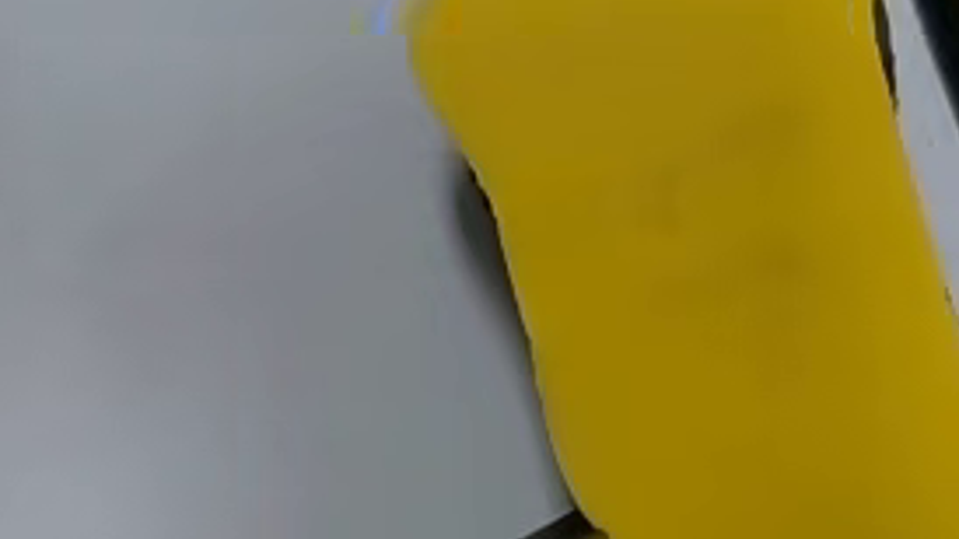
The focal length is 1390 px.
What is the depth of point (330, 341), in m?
0.119
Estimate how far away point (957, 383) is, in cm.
9.3
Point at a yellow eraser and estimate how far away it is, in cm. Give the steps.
Location: (659, 92)
Opposite edges: (540, 388), (937, 260)
Span in pixels = sqrt((937 - 540)**2 + (388 - 260)**2) = 417 px
Real span ~ 2.9 cm
Depth = focal length * real span / span in pixels = 1390 * 2.9 / 417 = 9.7 cm
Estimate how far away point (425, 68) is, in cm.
10.1
